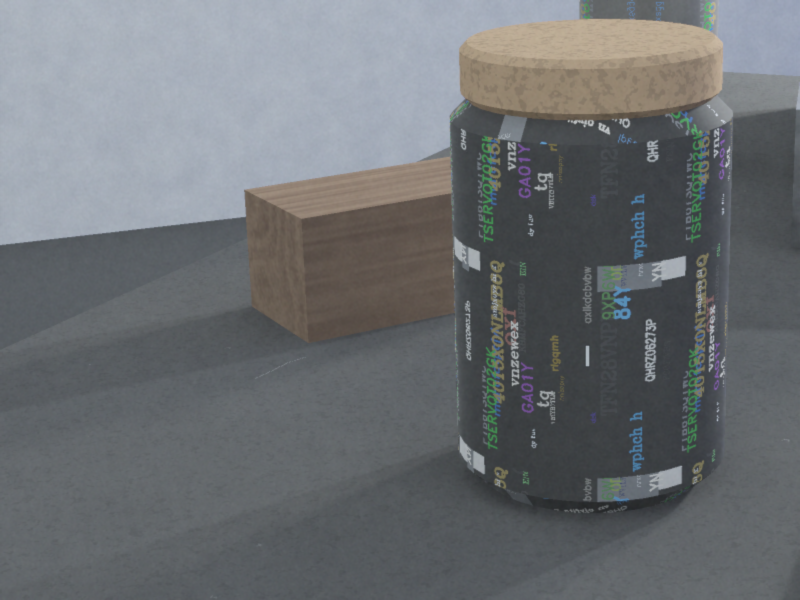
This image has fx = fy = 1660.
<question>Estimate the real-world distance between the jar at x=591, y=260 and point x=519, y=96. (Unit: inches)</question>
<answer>My estimate is 1.7 inches.</answer>
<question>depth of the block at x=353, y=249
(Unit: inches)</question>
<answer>22.7 inches from the camera.</answer>
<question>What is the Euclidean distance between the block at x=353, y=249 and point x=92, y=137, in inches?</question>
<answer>approx 143.3 inches</answer>
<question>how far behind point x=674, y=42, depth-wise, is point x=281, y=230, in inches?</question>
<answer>The gap is 6.3 inches.</answer>
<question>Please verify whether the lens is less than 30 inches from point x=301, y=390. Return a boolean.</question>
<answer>True</answer>
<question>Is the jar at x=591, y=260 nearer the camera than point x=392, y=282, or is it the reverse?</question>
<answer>The jar at x=591, y=260.</answer>
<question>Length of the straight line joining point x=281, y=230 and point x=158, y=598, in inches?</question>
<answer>Looks like 8.0 inches.</answer>
